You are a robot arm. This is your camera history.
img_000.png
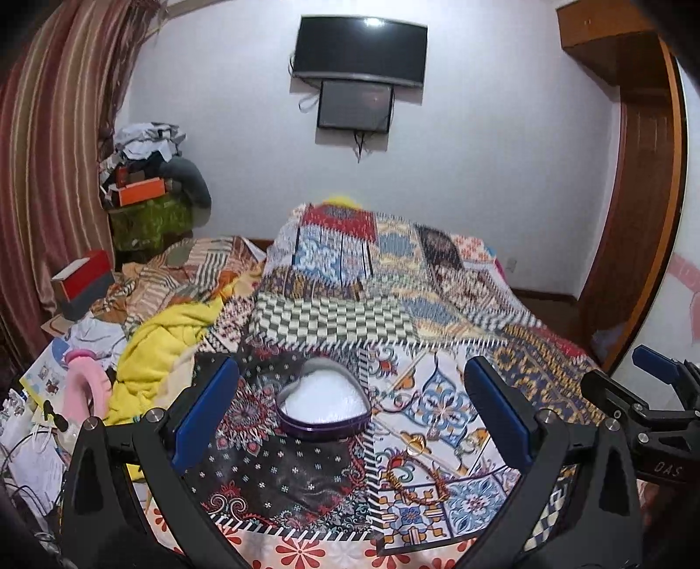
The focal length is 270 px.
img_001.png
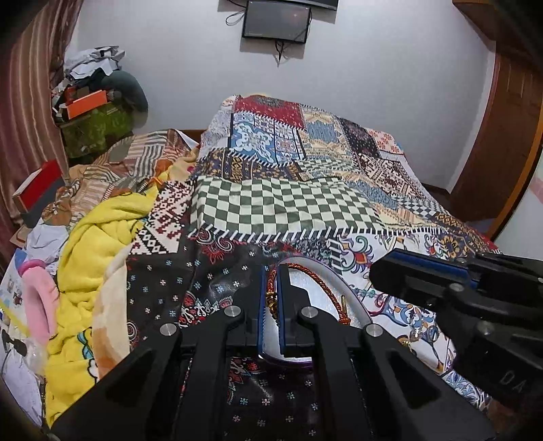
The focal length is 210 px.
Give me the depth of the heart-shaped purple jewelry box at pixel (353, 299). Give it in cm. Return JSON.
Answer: {"result_cm": 16.2}
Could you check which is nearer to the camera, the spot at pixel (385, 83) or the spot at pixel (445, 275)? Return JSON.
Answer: {"result": "spot at pixel (445, 275)"}
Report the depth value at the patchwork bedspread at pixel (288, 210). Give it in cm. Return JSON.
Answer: {"result_cm": 26.2}
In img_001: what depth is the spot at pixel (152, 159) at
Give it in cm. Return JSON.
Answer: {"result_cm": 73.2}
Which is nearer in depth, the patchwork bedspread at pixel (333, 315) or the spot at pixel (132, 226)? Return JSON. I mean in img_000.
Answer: {"result": "patchwork bedspread at pixel (333, 315)"}
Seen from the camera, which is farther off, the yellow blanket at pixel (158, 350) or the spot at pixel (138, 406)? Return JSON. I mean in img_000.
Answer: {"result": "yellow blanket at pixel (158, 350)"}
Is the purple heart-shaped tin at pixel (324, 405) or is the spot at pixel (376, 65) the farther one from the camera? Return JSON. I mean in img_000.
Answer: {"result": "spot at pixel (376, 65)"}
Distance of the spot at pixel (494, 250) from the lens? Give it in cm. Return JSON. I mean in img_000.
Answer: {"result_cm": 168.7}
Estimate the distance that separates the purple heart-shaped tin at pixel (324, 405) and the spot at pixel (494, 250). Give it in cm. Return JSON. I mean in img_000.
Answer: {"result_cm": 179.0}
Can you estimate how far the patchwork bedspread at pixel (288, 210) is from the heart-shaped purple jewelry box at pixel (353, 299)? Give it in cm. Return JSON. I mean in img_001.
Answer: {"result_cm": 13.7}
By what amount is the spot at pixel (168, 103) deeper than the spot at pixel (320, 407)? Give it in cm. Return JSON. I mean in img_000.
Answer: {"result_cm": 93.9}
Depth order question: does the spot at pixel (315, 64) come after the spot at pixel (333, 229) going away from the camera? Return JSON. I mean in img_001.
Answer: {"result": true}
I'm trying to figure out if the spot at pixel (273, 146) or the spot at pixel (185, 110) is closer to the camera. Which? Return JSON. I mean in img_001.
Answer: {"result": "spot at pixel (273, 146)"}
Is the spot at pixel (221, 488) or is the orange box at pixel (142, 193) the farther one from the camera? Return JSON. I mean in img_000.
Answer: {"result": "orange box at pixel (142, 193)"}
